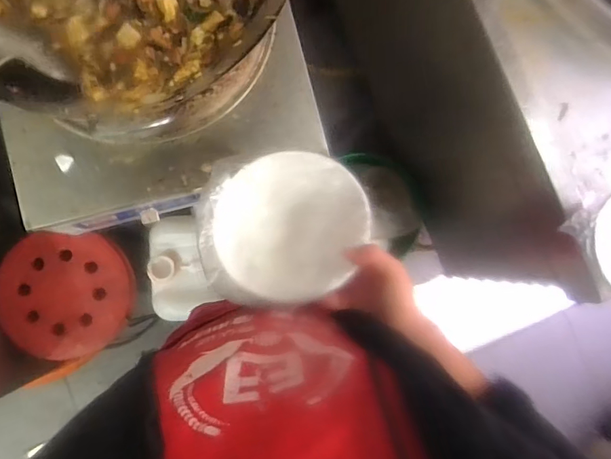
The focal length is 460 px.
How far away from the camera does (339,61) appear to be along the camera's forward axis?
137.8 cm

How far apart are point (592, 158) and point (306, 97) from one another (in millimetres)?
453

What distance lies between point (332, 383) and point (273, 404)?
41 millimetres

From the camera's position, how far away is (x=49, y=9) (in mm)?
549

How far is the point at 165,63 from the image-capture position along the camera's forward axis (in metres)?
0.565

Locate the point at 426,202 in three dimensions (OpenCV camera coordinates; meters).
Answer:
(0.302, -0.069, 1.171)

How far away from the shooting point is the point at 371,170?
1.001 m

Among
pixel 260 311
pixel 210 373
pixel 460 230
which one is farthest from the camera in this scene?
pixel 460 230

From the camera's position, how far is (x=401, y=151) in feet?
3.966

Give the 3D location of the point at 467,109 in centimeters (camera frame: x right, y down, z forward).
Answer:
(30.0, -22.2, 86.9)

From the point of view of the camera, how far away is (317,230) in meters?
0.520

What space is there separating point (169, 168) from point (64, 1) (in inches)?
10.30

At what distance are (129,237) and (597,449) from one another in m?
1.462

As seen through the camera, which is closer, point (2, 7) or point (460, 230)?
point (2, 7)

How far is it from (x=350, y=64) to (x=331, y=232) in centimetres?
94.8

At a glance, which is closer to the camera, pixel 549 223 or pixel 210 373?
pixel 210 373

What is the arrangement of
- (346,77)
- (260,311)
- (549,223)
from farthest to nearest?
1. (346,77)
2. (549,223)
3. (260,311)

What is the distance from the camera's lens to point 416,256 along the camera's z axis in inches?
58.45

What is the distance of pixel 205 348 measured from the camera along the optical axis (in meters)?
0.385

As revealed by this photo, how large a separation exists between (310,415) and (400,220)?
790 millimetres

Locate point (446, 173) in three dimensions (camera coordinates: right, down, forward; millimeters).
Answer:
(311, -124, 1035)

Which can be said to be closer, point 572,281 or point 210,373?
point 210,373

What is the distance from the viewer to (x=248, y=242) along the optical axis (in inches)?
20.73
